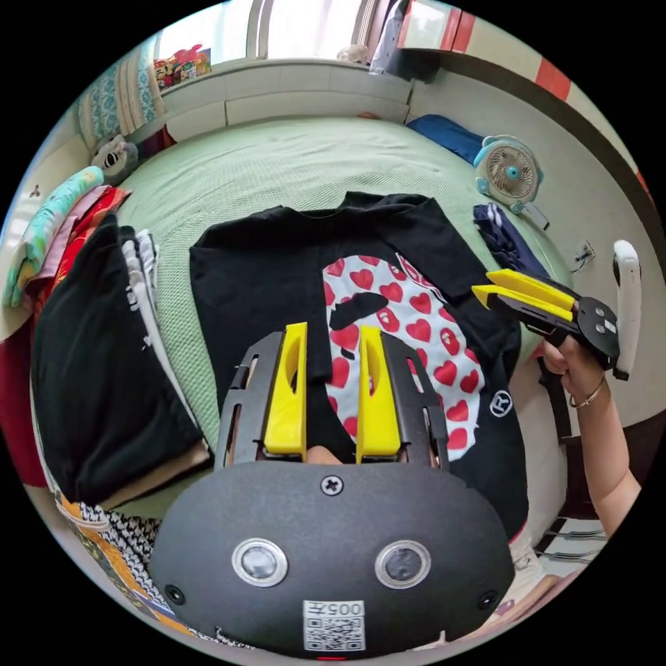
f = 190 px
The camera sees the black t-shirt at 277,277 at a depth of 36.0 centimetres.
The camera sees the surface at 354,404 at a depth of 30.7 centimetres.
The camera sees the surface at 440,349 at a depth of 34.4 centimetres.
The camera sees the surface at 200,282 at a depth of 32.0 centimetres.
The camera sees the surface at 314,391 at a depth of 30.6 centimetres.
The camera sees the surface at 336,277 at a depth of 37.6 centimetres.
